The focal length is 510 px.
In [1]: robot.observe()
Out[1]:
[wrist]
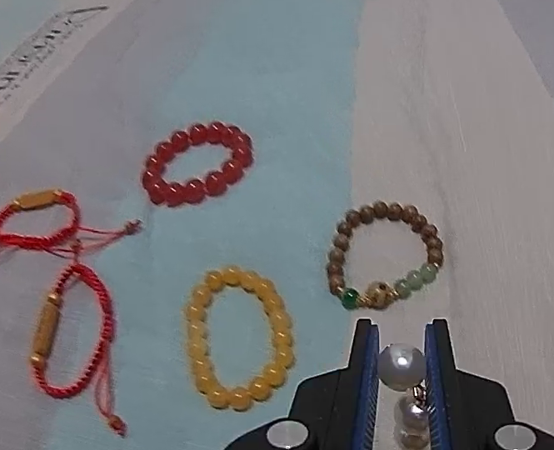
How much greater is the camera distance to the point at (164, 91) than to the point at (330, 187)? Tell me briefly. 0.112m more distance.
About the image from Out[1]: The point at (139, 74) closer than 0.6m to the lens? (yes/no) yes
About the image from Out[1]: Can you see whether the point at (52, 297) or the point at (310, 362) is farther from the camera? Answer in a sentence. The point at (52, 297) is deeper.
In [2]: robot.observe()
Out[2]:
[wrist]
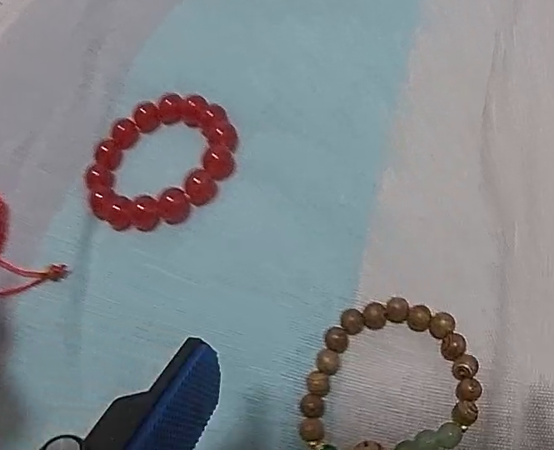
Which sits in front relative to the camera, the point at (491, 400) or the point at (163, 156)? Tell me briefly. Going with the point at (491, 400).
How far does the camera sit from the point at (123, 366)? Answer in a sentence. The point at (123, 366) sits about 0.189m away.
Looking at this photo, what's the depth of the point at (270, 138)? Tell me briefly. About 0.225m.
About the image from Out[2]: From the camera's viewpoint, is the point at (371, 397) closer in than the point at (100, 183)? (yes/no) yes
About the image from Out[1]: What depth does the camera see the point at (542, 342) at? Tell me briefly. Somewhere near 0.208m.
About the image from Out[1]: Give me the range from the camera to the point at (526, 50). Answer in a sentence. It's about 0.388m away.
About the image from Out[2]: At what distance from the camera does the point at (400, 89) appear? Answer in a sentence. I'd estimate 0.226m.
